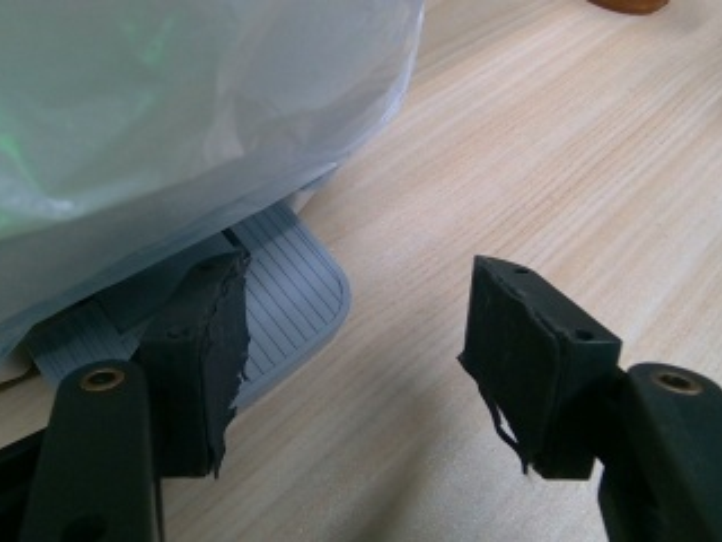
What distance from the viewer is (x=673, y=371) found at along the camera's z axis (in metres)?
0.07

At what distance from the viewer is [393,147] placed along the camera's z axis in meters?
0.17

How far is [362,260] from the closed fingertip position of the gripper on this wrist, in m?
0.03

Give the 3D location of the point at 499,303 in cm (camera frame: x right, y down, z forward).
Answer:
(2.3, 0.6, 8.6)

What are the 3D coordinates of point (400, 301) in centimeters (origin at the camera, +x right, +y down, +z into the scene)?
(1.0, 0.8, 13.5)

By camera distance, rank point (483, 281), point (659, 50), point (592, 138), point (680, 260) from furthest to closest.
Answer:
point (659, 50), point (592, 138), point (680, 260), point (483, 281)

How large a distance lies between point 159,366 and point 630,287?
0.14 meters

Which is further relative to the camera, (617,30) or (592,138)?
(617,30)

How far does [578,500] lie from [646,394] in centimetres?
6.3

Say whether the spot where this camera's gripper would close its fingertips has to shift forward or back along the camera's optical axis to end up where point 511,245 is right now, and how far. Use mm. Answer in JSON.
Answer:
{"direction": "forward", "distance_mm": 40}

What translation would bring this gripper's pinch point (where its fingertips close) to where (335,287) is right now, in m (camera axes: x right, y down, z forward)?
(-0.006, -0.003, 0.008)

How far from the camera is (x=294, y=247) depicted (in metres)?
0.12

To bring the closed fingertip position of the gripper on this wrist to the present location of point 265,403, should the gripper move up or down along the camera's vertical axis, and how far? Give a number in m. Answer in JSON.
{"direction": "down", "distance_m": 0.023}

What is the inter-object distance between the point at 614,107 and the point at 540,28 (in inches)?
2.29

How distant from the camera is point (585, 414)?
72mm

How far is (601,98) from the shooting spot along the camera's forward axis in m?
0.21

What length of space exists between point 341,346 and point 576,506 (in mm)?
63

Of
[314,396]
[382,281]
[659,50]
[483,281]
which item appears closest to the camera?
[483,281]

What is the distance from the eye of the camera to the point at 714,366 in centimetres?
14.1

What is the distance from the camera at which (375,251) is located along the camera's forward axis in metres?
0.14

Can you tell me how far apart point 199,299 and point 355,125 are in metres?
0.05

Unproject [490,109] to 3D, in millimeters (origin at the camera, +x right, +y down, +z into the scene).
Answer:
(49, -62, 192)

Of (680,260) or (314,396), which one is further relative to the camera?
(680,260)

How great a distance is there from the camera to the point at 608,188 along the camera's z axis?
0.18 meters

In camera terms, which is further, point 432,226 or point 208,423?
point 432,226

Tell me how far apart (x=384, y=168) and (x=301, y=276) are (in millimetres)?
60

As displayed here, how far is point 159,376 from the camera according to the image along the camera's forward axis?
0.216 feet
